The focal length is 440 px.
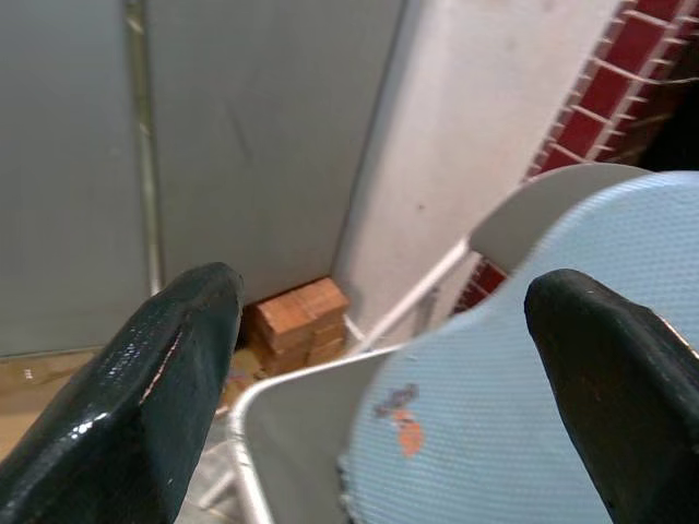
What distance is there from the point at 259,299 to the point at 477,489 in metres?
0.628

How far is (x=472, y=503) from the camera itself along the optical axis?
1.178 feet

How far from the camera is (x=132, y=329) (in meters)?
0.068

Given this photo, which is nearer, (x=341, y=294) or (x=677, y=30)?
(x=677, y=30)

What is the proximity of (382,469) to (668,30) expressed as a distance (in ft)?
1.667

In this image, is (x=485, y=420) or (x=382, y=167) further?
(x=382, y=167)

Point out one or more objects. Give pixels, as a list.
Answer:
- grey fridge doors [218,120]
- blue cushion [514,415]

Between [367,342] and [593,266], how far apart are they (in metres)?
0.336

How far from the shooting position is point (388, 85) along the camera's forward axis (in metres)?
0.781

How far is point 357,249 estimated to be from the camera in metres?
0.967

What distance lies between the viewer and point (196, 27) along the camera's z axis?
0.510 m

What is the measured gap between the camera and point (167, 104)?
0.543 metres

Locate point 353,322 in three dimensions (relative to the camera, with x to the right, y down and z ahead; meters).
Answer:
(0.011, 0.163, 1.054)

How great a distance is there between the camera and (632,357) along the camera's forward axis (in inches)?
2.65

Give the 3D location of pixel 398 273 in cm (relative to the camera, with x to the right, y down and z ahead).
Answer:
(9.9, 3.9, 88.8)

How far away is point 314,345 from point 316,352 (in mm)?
38

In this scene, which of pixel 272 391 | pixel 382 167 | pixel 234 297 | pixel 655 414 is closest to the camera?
pixel 655 414

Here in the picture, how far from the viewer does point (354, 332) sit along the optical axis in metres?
1.054
